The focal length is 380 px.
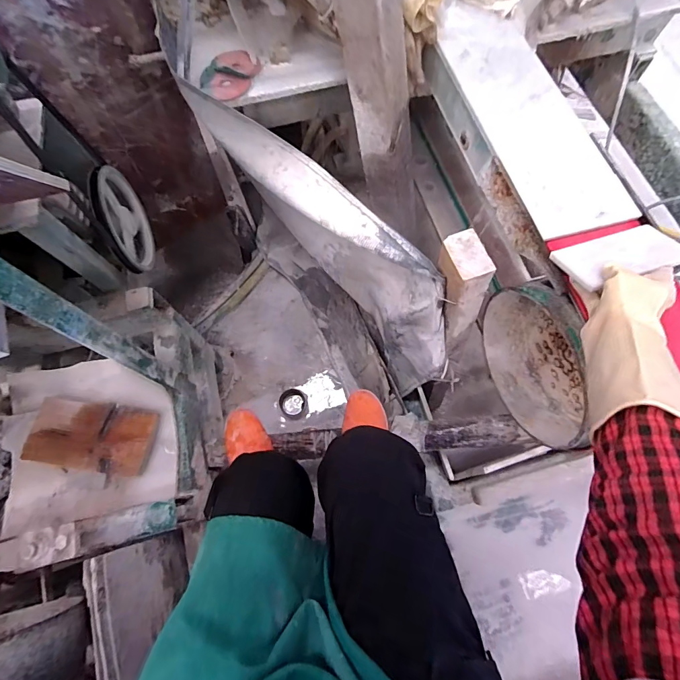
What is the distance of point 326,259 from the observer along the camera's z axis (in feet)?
3.025

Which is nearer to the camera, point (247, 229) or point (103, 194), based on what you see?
point (103, 194)

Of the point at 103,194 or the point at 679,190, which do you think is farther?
the point at 679,190

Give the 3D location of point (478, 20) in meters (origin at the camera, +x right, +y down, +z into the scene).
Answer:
(0.243, -0.562, 0.658)

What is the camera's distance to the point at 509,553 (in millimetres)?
1077

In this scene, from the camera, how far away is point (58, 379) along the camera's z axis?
2.638 feet

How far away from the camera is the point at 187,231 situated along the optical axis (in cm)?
141.3

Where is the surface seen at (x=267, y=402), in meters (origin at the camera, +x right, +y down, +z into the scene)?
(-0.223, 0.191, 1.159)

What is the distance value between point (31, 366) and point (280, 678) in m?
0.800

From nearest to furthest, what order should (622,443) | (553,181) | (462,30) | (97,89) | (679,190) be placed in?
(622,443), (553,181), (462,30), (97,89), (679,190)

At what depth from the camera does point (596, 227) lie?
0.520m

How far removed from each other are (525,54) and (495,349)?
0.507m

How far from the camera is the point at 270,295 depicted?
51.60 inches

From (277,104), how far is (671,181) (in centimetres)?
98.3

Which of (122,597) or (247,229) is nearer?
(122,597)

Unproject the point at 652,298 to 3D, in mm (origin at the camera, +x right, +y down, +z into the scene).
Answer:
(315, -41, 381)

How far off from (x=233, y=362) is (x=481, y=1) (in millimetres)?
1063

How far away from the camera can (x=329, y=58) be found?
722 mm

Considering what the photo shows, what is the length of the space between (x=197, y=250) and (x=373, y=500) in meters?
1.238

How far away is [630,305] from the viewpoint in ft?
1.237

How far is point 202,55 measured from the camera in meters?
0.773

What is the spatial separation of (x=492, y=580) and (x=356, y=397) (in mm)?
684

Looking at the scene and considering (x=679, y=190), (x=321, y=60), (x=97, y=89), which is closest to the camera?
(x=321, y=60)
